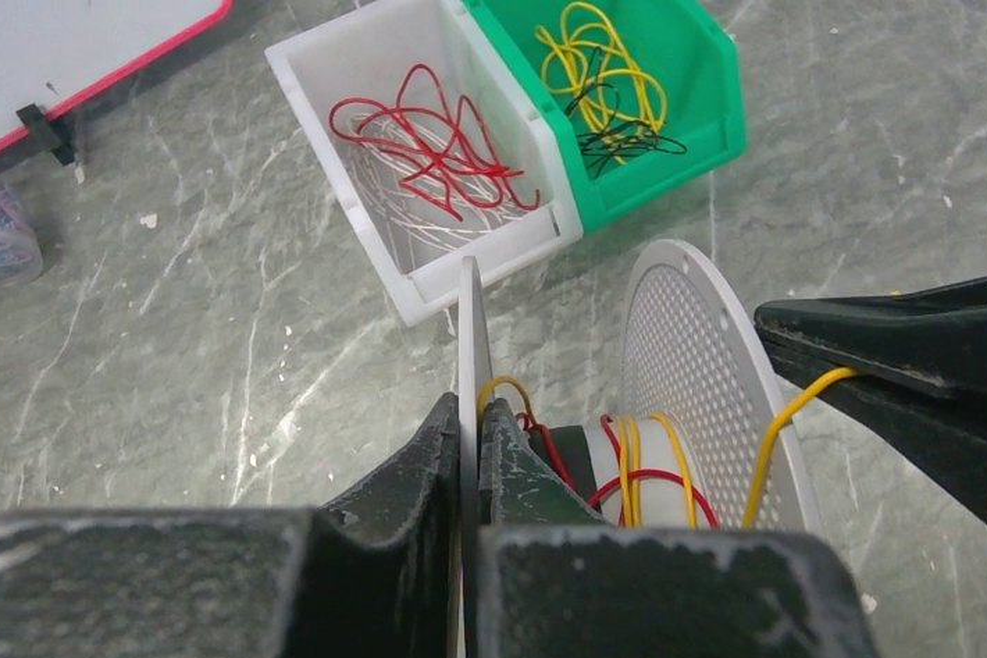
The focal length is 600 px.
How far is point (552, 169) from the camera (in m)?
0.340
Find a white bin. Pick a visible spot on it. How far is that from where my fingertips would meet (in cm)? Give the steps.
Where the fingertips would meet: at (479, 408), depth ≈ 14.9 cm
White bin: at (348, 59), depth ≈ 37.7 cm
Forward = object depth - fingertip depth = 37.7 - 14.9 = 22.8 cm
Right of the fingertips ≈ -9.3 cm
Down from the fingertips ≈ -19.3 cm
Total distance = √(forward² + right² + down²) = √(22.8² + (-9.3)² + (-19.3)²) = 31.3 cm
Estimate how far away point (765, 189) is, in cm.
40.2
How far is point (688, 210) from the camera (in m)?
0.399
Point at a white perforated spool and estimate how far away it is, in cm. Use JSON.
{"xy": [695, 369], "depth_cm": 17.1}
